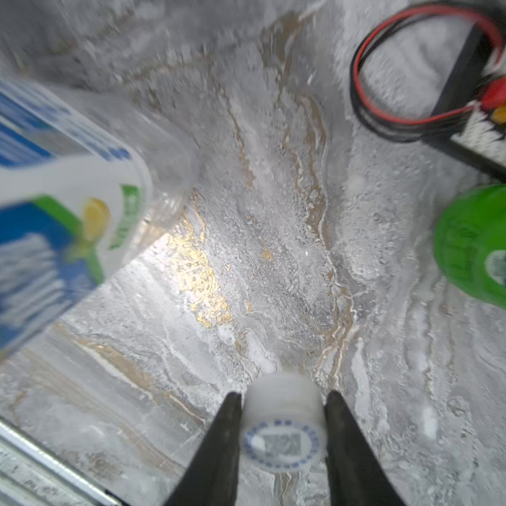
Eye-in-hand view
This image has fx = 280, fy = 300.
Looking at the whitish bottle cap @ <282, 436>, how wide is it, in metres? 0.024 m or so.
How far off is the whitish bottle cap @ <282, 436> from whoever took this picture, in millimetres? It's 79 mm away.
